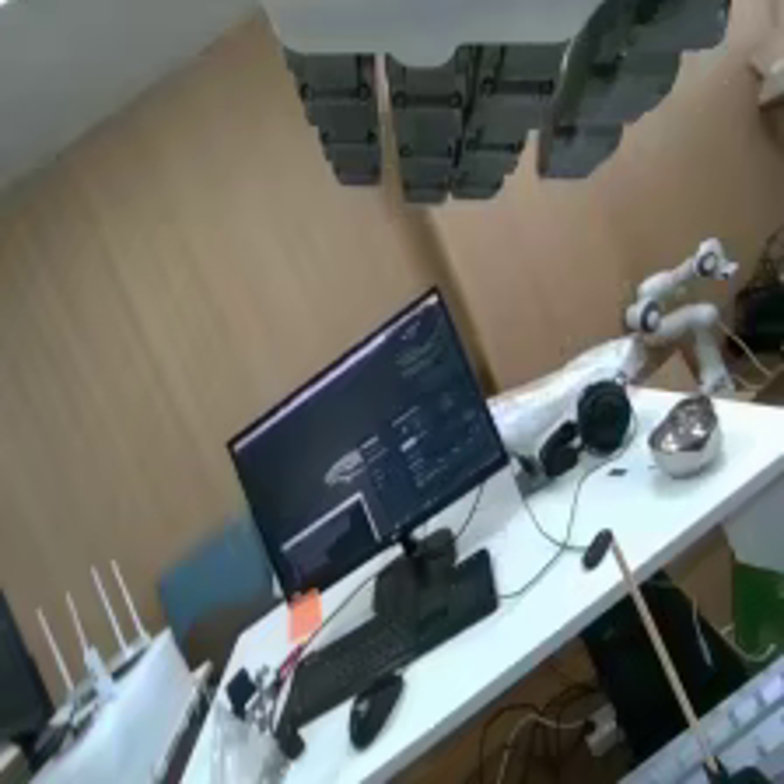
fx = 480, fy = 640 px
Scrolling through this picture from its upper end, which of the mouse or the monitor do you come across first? The monitor
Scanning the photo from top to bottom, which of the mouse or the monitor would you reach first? The monitor
